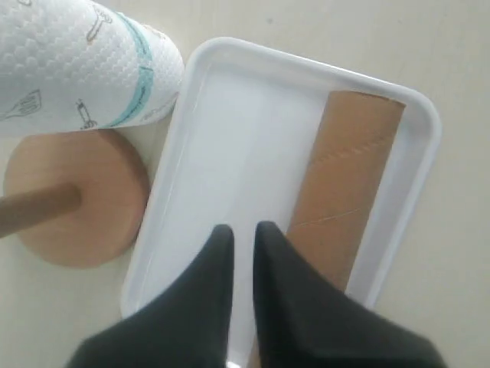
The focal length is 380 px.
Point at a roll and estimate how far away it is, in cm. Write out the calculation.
Location: (360, 123)
Edge pixels: (305, 174), (374, 197)
Size in the image = √((374 - 305)² + (197 - 174)²) = 73 px
Actual size ≈ 4.5 cm
Depth = focal length · actual size / size in the image = 380 · 4.5 / 73 = 23.4 cm
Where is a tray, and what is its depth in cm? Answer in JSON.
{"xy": [250, 103], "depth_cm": 29.7}
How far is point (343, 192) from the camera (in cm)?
22.8
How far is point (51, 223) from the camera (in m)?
0.325
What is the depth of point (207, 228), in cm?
31.7
